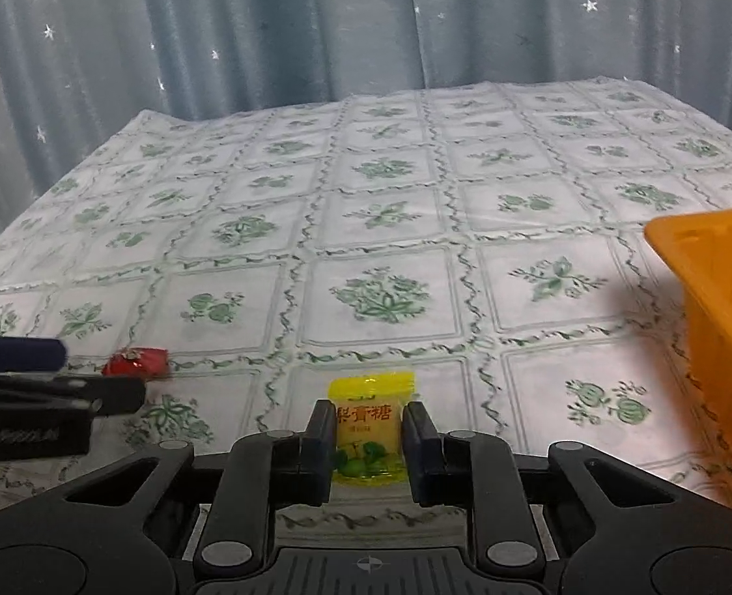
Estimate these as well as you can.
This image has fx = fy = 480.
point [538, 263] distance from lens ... 10.5 inches
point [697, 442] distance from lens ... 6.3 inches
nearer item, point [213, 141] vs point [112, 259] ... point [112, 259]
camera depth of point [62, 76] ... 24.8 inches
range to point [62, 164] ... 28.5 inches
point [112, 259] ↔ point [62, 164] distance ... 21.6 inches
